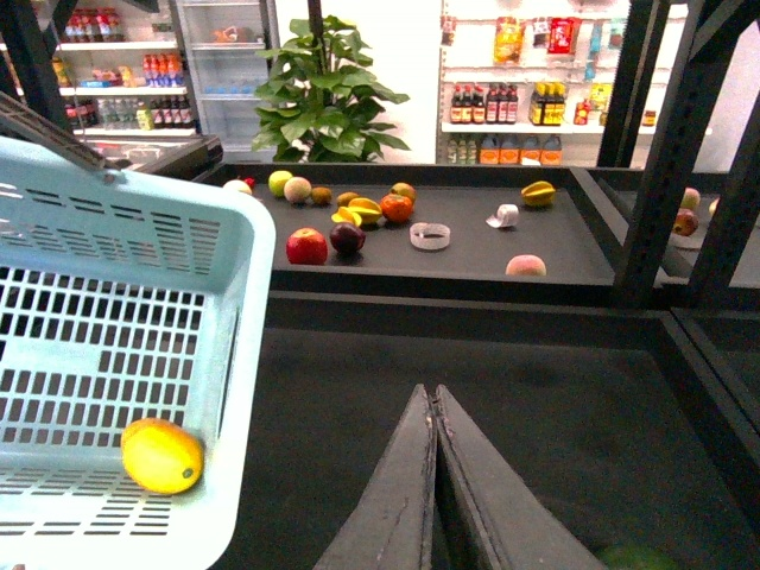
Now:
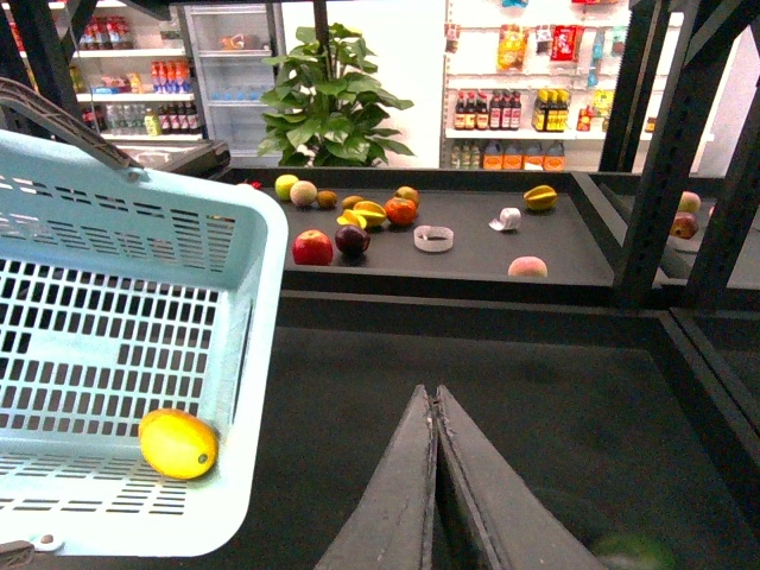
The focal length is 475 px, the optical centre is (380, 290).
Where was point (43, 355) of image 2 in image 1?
[19, 364]
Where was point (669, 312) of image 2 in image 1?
[670, 313]
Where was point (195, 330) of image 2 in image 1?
[180, 335]
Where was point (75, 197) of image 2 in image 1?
[47, 200]
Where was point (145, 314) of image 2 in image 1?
[127, 318]
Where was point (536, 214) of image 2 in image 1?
[533, 210]
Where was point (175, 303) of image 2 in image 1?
[158, 307]
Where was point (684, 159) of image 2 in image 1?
[688, 156]
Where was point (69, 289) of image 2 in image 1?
[46, 293]
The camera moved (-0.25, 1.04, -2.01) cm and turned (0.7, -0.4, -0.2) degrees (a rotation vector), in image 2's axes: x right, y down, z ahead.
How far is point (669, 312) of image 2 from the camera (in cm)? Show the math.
Match in image 1: (670, 313)
Lens distortion: small
Corrected for the turn = (670, 313) rotated by (-0.7, 0.4, 0.2) degrees = (675, 320)
Disparity in y = 320 - 312 = 8 px, too small to triangulate
Depth by eye ≈ 80.8 cm
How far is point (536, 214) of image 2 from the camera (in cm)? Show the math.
Match in image 1: (533, 210)
Lens distortion: small
Corrected for the turn = (533, 210) rotated by (-0.7, 0.4, 0.2) degrees = (537, 216)
Disparity in y = 216 - 214 = 2 px, too small to triangulate
Depth by eye ≈ 129.6 cm
